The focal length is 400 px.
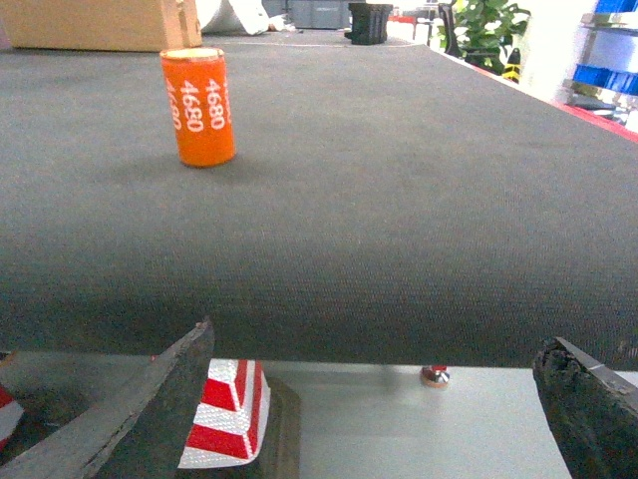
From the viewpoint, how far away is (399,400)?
1114mm

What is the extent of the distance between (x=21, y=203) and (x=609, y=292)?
0.37 meters

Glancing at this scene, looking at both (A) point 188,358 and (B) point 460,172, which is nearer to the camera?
(A) point 188,358

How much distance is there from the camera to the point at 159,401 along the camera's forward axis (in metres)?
0.08

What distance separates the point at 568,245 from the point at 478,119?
30.8 centimetres

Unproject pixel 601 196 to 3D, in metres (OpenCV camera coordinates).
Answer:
(0.201, -0.038, 0.291)

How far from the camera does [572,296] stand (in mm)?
229

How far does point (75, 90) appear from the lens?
2.002 ft

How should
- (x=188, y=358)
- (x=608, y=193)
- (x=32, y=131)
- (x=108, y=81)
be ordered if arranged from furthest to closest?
(x=108, y=81) → (x=32, y=131) → (x=608, y=193) → (x=188, y=358)

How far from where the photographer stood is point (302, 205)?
0.27 m

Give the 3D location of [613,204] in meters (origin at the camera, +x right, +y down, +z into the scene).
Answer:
(0.201, -0.031, 0.280)

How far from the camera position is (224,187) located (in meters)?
0.29

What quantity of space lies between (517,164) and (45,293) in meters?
0.36

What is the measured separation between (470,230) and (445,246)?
0.02 metres

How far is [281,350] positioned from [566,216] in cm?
20.4

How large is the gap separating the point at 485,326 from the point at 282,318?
0.12 meters

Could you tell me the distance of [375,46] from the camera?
4.547ft

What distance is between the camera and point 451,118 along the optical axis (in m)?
0.49

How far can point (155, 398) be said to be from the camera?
0.245 feet

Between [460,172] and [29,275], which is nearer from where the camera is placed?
[29,275]

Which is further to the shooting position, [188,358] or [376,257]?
[376,257]

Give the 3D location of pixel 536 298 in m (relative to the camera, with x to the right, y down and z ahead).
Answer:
(0.121, 0.029, 0.229)

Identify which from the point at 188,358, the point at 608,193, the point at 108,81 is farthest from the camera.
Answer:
the point at 108,81
